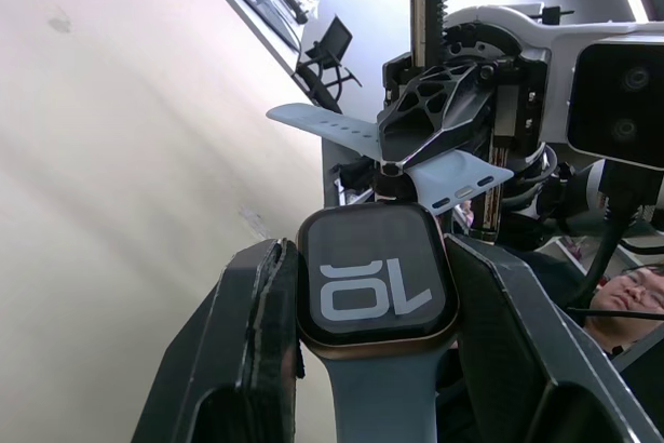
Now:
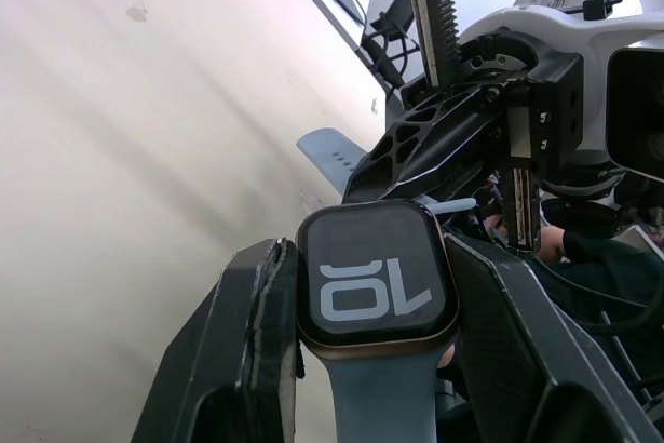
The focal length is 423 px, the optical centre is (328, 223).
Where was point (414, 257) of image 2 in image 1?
on the gripper
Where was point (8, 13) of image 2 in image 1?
out of view
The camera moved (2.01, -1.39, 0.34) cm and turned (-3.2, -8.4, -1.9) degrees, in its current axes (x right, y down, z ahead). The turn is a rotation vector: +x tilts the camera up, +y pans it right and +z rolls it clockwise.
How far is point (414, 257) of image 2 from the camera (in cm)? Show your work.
Match in image 1: it moves with the camera, so can't triangulate
Estimated depth ≈ 9.4 cm
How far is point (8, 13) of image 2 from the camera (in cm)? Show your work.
Match in image 1: out of view, so can't triangulate
Estimated depth ≈ 15.7 cm
